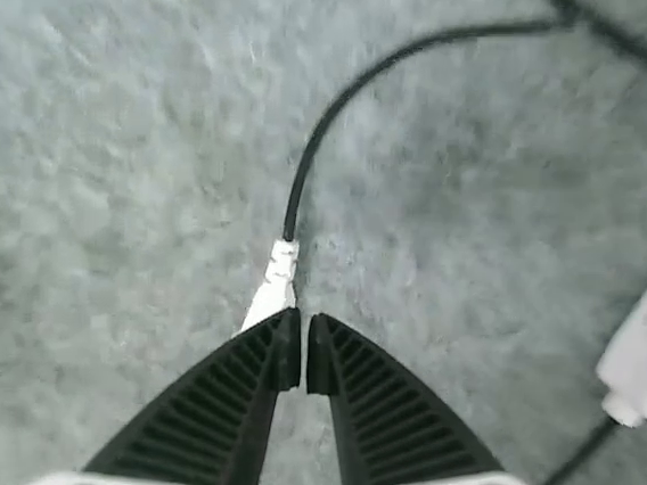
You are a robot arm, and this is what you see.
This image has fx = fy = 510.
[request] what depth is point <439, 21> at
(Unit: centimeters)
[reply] The depth is 16.0 centimeters.
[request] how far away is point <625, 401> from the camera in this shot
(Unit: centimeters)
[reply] Roughly 16.9 centimeters from the viewpoint.
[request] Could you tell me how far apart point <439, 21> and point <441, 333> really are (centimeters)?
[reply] 10.6 centimeters
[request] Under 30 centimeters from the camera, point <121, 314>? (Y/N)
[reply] Y
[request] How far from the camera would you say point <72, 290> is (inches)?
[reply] Estimated at 7.3 inches.
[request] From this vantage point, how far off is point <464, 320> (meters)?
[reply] Its depth is about 0.184 meters.
